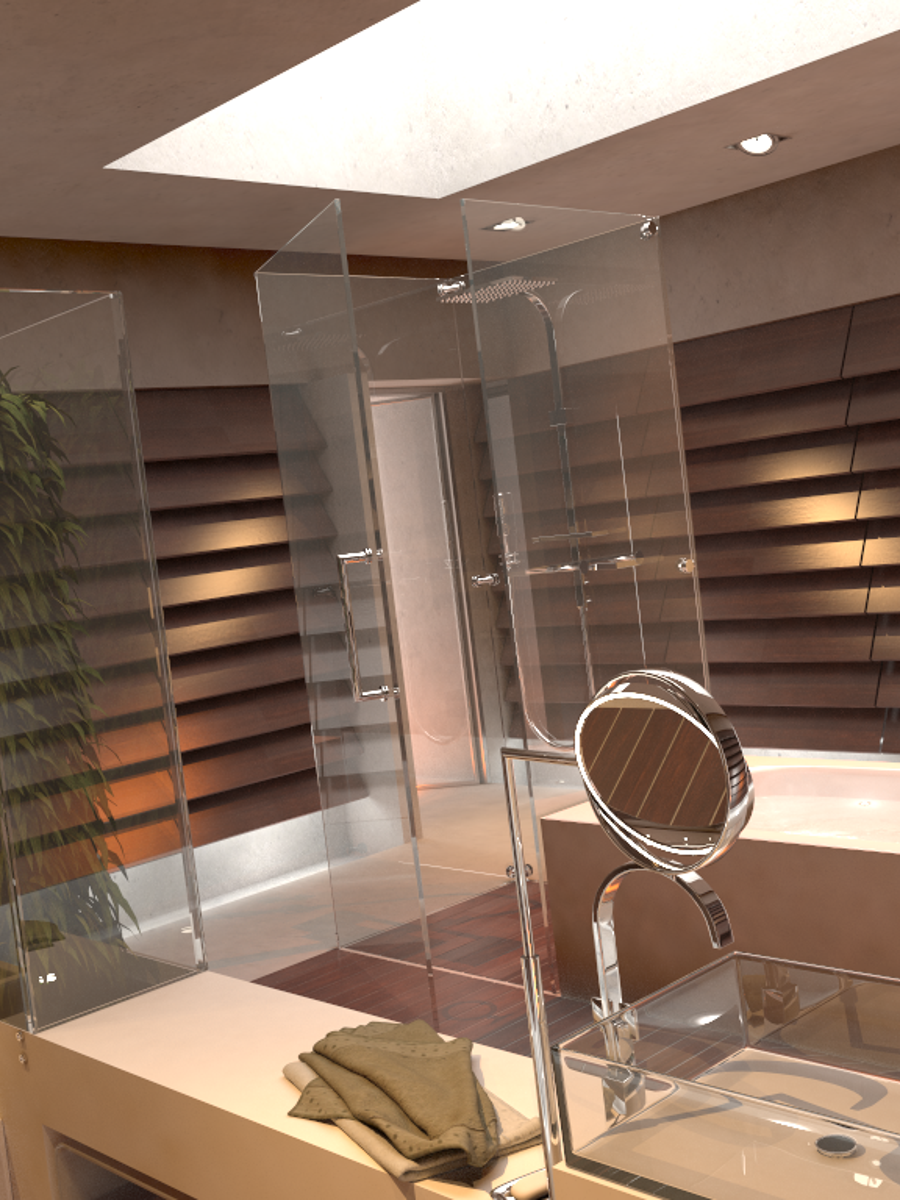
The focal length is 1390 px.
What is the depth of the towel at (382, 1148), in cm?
178.2
